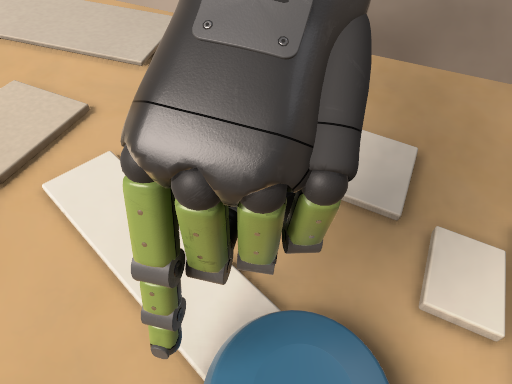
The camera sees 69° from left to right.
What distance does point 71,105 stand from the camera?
0.351 metres

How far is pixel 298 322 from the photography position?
0.668 ft

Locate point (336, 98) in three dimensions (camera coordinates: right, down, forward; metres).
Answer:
(0.025, -0.029, 0.116)

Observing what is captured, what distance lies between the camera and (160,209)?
0.416 feet

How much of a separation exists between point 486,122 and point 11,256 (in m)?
0.443

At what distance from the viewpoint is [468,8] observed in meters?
1.155

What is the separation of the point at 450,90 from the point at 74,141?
1.312 feet

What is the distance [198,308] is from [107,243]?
0.080m

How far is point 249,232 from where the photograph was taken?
0.128 metres

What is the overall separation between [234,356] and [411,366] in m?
0.110

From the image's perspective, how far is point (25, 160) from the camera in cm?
30.7

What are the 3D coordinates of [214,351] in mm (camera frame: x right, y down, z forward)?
(-24, 91, 214)

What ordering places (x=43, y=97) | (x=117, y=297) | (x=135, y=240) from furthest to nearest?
(x=43, y=97), (x=117, y=297), (x=135, y=240)

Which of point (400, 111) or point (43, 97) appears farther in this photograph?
point (400, 111)

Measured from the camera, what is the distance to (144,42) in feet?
1.448

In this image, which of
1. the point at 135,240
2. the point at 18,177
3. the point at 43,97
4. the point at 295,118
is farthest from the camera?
the point at 43,97

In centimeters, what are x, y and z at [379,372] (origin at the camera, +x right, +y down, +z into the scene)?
(6.3, 9.2, 19.0)

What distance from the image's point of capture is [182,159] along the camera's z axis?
11.1 centimetres

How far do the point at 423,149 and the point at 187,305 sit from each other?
0.853ft

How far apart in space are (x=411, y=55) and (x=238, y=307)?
133.0 cm

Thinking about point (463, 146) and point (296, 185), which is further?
point (463, 146)

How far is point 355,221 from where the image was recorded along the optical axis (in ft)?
0.955

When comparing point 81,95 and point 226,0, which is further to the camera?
point 81,95
